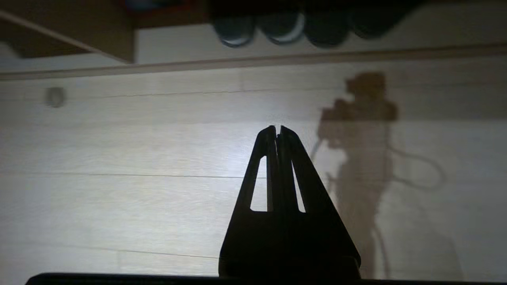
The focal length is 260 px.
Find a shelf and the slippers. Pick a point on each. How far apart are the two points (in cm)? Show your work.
Shelf: pixel (113, 26), depth ≈ 47.4 cm
Slippers: pixel (344, 27), depth ≈ 48.4 cm
Difference across the image ≈ 43.1 cm
Depth difference = 48.4 − 47.4 = 1.0 cm
Distance = √(difference across the image² + depth difference²) = √(43.1² + 1.0²) = 43.1 cm
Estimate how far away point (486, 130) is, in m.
0.53
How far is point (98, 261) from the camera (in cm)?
70.7
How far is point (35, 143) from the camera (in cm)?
73.2
